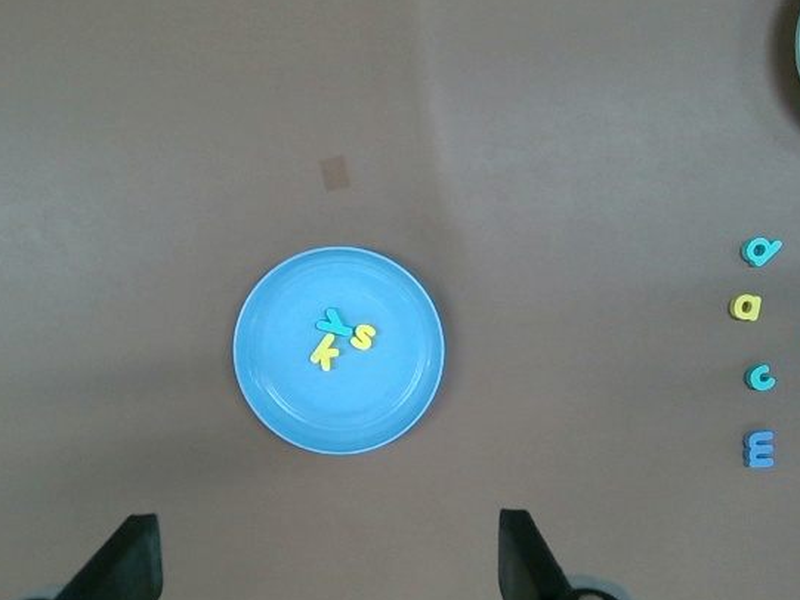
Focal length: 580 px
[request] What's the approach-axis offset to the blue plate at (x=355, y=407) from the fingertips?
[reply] About 39.1 cm.
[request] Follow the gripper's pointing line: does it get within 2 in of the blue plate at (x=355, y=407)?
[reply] No.
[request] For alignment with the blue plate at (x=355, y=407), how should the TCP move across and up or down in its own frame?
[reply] Left: 0.3 cm, down: 7.1 cm.
